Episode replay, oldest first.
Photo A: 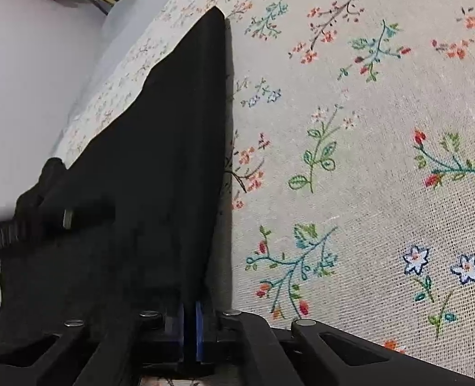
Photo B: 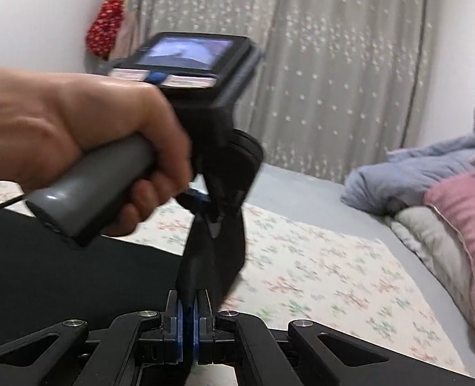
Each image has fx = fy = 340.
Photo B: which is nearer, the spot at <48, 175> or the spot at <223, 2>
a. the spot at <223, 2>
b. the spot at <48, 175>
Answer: b
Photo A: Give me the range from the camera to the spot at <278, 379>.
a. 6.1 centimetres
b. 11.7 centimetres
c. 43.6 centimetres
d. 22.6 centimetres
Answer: a
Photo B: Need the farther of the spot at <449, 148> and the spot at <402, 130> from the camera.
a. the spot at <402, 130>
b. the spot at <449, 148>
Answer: a
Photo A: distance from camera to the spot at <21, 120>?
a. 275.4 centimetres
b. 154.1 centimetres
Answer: b
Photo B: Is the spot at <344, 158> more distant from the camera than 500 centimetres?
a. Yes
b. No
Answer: b
